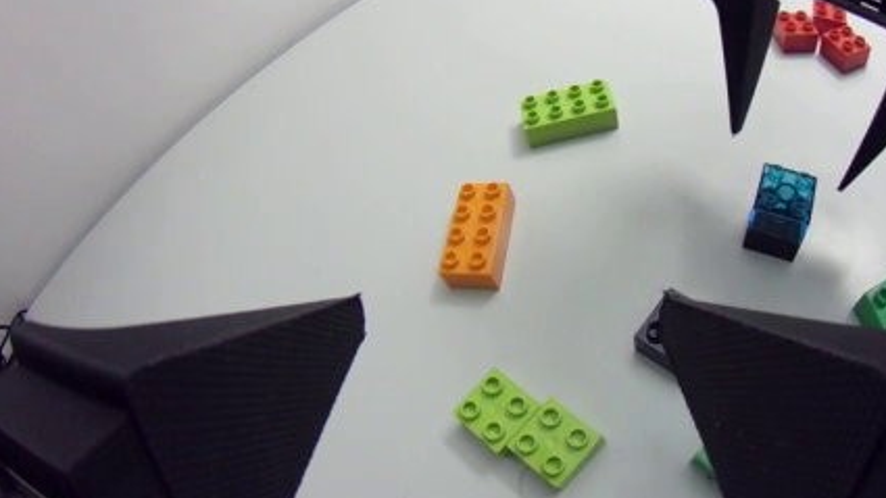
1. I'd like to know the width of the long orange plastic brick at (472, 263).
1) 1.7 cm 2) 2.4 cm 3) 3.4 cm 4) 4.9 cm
3) 3.4 cm
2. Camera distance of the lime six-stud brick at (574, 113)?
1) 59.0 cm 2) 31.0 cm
2) 31.0 cm
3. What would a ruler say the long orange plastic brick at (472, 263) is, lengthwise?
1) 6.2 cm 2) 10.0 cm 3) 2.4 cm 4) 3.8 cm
1) 6.2 cm
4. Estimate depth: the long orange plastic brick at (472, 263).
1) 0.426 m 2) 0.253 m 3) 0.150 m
2) 0.253 m
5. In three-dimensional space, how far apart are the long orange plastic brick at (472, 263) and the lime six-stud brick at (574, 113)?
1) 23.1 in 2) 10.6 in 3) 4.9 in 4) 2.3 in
3) 4.9 in
